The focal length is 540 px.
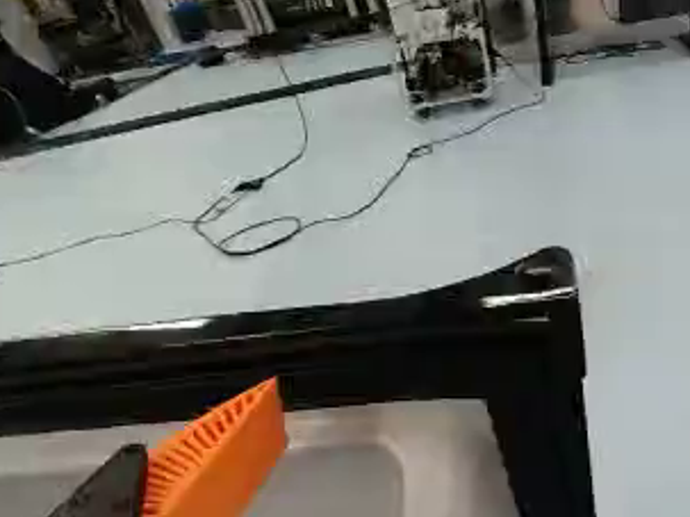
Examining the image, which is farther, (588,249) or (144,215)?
(144,215)

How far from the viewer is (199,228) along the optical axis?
2549mm

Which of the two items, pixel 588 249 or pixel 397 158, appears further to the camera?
pixel 397 158

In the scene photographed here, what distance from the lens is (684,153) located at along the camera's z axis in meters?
1.856

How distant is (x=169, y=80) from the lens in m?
5.870

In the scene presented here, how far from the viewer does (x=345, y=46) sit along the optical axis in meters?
5.431

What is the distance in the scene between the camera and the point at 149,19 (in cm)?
820.4

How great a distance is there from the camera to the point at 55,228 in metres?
3.045

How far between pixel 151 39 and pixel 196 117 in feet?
14.511

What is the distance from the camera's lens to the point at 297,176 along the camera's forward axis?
2.766 m

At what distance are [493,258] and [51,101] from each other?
4.520 meters

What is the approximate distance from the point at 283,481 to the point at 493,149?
2.344 m

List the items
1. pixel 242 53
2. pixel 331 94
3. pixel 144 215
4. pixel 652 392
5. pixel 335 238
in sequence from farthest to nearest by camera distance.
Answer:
pixel 242 53 > pixel 331 94 > pixel 144 215 > pixel 335 238 > pixel 652 392

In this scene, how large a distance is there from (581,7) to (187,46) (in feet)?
18.336

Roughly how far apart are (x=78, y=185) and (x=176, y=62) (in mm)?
3623

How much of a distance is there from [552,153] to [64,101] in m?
4.353

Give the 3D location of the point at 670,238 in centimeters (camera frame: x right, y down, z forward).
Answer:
(96.9, -6.3, 145.8)

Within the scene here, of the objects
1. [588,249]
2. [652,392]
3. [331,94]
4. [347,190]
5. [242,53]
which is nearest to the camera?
[652,392]

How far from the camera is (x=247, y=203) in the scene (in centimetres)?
263.1

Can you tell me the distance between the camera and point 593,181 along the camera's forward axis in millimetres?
1888

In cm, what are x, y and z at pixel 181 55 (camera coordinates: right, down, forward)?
(-178.7, -232.4, 706.5)

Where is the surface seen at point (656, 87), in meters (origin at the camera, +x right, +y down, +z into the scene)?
(1.582, -0.892, 2.517)

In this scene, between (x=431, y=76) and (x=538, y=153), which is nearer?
(x=538, y=153)
